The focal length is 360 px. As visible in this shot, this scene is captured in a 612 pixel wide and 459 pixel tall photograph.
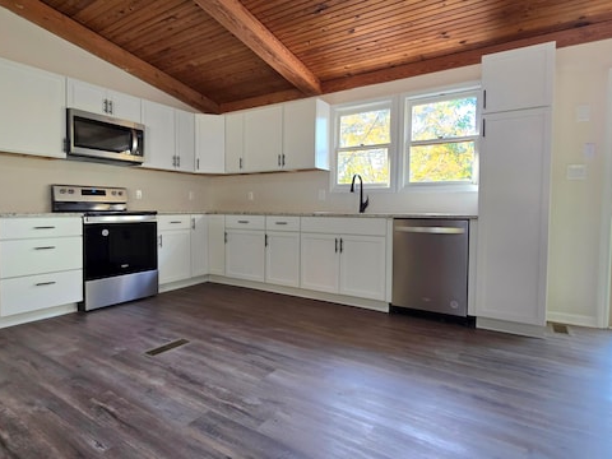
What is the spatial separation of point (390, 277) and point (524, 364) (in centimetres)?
126

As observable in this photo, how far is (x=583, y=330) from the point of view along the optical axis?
2.96m

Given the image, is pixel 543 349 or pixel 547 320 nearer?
pixel 543 349

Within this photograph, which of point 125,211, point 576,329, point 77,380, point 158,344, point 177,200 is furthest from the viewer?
point 177,200

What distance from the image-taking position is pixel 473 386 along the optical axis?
1.96 metres

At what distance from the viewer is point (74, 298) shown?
3.13 metres

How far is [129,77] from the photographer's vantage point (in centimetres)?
420

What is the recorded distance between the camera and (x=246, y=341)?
102 inches

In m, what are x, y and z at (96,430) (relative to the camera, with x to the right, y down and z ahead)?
(-0.89, 0.85, 1.50)

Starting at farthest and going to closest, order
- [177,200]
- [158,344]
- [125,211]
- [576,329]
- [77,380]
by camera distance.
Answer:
1. [177,200]
2. [125,211]
3. [576,329]
4. [158,344]
5. [77,380]

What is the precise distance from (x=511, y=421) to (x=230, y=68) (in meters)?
4.25

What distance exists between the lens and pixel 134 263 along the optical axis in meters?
3.61

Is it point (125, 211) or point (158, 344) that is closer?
point (158, 344)

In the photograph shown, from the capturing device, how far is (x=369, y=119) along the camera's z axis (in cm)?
416

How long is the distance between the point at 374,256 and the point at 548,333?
146 centimetres

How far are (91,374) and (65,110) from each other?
253cm

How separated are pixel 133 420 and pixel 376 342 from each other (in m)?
1.64

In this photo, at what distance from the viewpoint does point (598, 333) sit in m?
2.90

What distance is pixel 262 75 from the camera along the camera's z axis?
14.4ft

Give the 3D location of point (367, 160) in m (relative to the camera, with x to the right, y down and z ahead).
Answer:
(0.70, -0.80, 4.17)

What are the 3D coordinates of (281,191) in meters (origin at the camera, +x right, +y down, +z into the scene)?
(-0.33, -0.49, 4.72)

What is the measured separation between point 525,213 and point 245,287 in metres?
2.96
